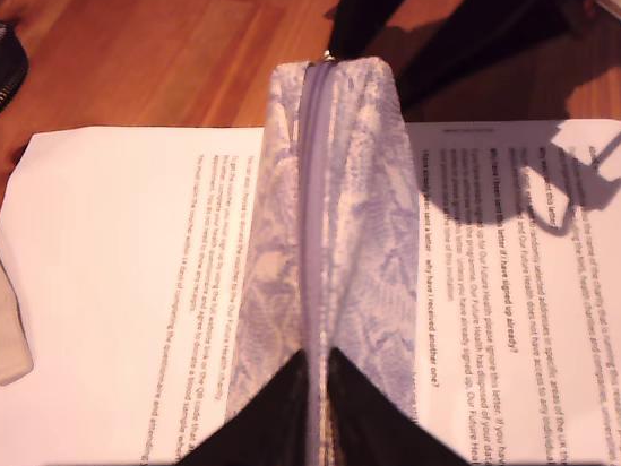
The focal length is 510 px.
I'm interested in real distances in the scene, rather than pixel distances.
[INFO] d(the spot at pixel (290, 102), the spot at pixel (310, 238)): 52 millimeters
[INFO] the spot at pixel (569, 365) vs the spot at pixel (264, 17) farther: the spot at pixel (264, 17)
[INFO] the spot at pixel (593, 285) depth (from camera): 209 millimeters
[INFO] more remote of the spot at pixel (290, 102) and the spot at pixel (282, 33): the spot at pixel (282, 33)
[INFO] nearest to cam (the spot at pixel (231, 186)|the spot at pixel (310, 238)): the spot at pixel (310, 238)
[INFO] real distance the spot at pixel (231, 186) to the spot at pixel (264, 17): 114 millimeters
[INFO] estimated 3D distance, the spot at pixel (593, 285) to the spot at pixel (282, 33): 205 millimeters
